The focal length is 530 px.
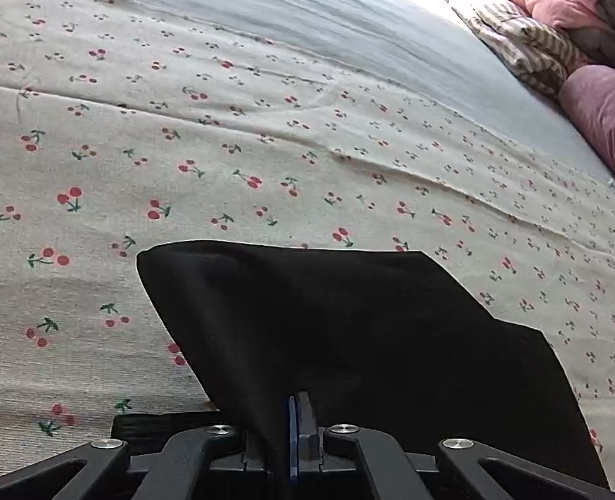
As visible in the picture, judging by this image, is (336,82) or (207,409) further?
(336,82)

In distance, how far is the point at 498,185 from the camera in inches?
19.74

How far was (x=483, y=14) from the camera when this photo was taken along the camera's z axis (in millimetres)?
1117

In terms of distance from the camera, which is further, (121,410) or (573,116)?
(573,116)

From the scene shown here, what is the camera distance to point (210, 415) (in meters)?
0.20

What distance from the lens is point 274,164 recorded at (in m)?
0.34

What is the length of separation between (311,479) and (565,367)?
306mm

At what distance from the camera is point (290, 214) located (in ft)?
1.02

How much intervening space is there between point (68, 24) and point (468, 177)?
373 millimetres

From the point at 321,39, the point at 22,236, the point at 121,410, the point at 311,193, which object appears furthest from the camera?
the point at 321,39

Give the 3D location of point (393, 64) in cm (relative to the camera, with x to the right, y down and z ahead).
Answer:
(10.8, -23.0, 61.8)

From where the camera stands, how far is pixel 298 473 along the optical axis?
3.61 inches

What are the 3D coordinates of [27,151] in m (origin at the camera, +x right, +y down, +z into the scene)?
(-0.148, -0.054, 0.246)

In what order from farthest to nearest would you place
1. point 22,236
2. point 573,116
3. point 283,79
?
point 573,116
point 283,79
point 22,236

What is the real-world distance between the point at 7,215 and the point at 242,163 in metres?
0.15

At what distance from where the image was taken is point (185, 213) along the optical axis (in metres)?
0.27

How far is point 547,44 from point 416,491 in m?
1.12

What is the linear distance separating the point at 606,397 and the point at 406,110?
1.092 ft

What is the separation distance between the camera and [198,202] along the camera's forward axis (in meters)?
0.28

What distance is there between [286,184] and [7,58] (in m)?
0.21

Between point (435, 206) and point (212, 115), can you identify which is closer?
point (212, 115)

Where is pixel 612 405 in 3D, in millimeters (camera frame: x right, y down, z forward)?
(230, 113, 332)

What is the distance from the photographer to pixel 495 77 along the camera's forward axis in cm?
87.4
